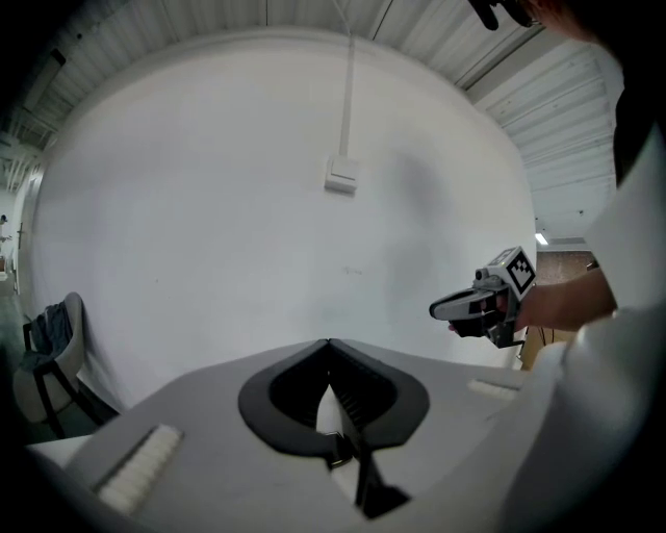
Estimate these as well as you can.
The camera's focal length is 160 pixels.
whats closer to the camera the point at (449,138) or the point at (286,234)
the point at (286,234)
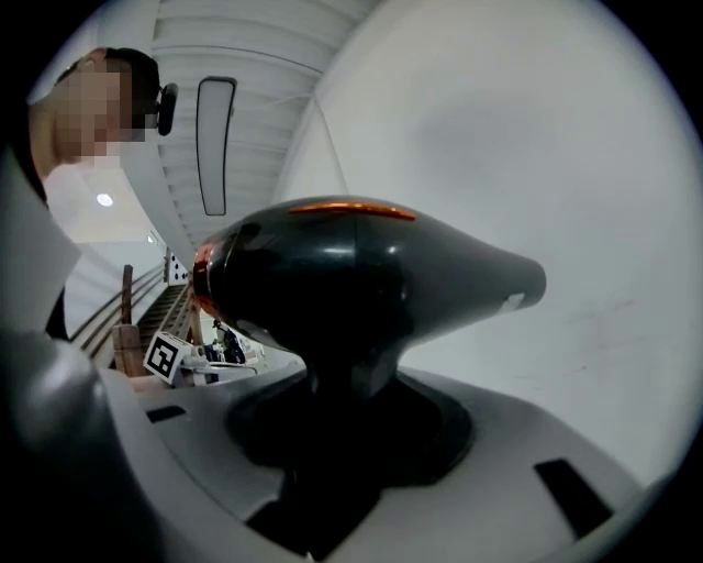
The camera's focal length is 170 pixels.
whats closer to the camera the point at (288,161) or the point at (475,335)
the point at (475,335)
